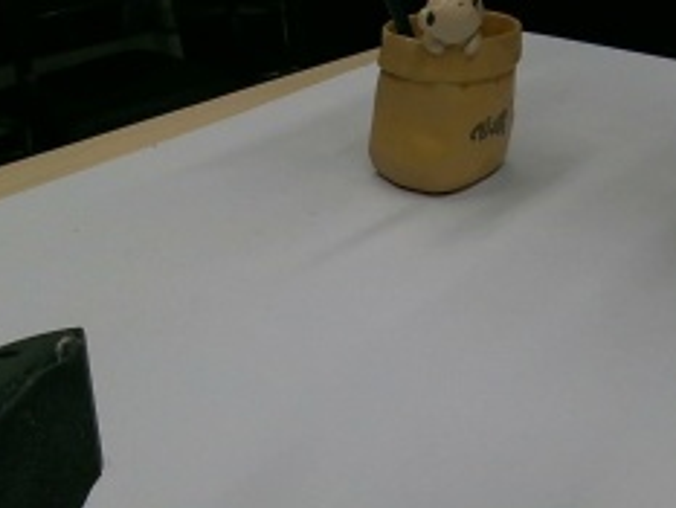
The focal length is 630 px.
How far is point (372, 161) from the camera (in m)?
0.365
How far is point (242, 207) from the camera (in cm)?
34.6
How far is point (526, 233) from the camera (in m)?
0.317
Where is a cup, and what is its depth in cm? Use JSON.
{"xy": [445, 103], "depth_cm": 31.8}
